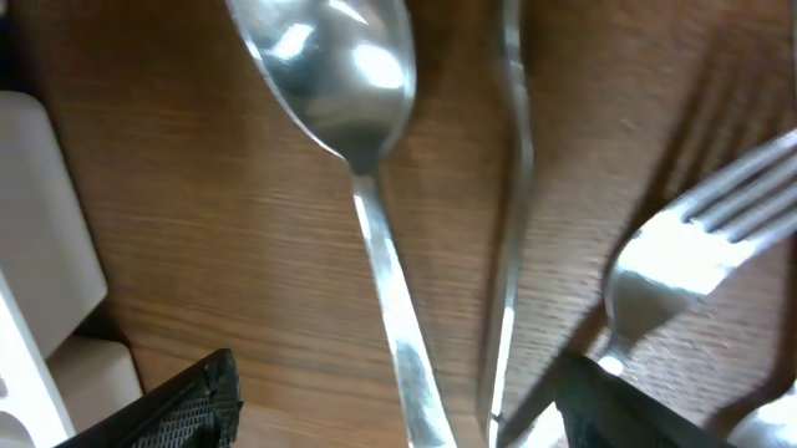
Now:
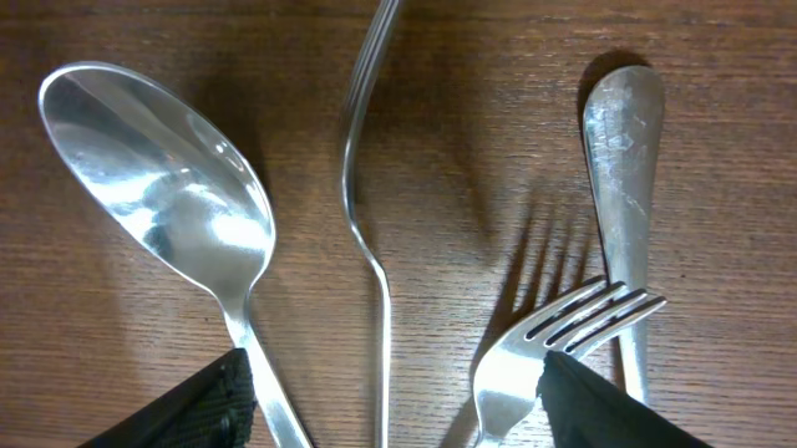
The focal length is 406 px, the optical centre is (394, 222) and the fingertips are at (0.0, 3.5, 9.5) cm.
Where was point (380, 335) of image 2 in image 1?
[512, 217]
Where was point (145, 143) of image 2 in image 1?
out of view
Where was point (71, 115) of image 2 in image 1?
out of view
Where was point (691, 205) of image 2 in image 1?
out of view
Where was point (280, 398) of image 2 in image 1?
[400, 285]
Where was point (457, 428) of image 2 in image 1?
[580, 335]
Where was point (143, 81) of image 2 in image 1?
out of view
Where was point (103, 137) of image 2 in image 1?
out of view
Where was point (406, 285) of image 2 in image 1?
[547, 162]
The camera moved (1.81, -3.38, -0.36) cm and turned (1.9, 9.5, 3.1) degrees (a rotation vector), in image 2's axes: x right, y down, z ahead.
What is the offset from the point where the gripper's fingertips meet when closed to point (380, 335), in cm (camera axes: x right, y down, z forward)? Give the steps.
Same point in image 1: (512, 217)
Lens distortion: small
Corrected for the turn = (512, 217) rotated by (-1.9, -9.5, -3.1) degrees = (442, 226)
Parallax in y = 226 - 335 = -109 px
Pixels from centre = 226 - 222 = 4 px
Depth = (focal length × move down - pixels from centre × move ahead) / parallax = (406 × (-3.38) - 4 × (-0.36)) / (-109) = (-1372.28 - (-1.44)) / (-109) = -1370.84 / (-109) = 12.6 cm
Right of the camera = (x - centre x) × depth / focal length = (380 - 394) × 12.6 / 406 = -0.4 cm
Down from the camera = (y - centre y) × depth / focal length = (335 - 222) × 12.6 / 406 = 3.5 cm
Offset = (right, down, depth) - fingertips = (-0.4, 3.5, 12.6) - (0.0, 3.5, 9.5) = (-0.4, 0.0, 3.1) cm
Between the fingers? no
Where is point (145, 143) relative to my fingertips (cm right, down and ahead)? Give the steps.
Same point in image 1: out of view, so can't triangulate
Depth by eye ≈ 9.7 cm
Right of the camera = (x - centre x) × depth / focal length = (145 - 394) × 9.7 / 406 = -5.9 cm
Down from the camera = (y - centre y) × depth / focal length = (143 - 222) × 9.7 / 406 = -1.9 cm
Offset = (right, down, depth) - fingertips = (-5.9, -1.9, 9.7) - (0.0, 3.5, 9.5) = (-5.9, -5.4, 0.2) cm
Between the fingers? no
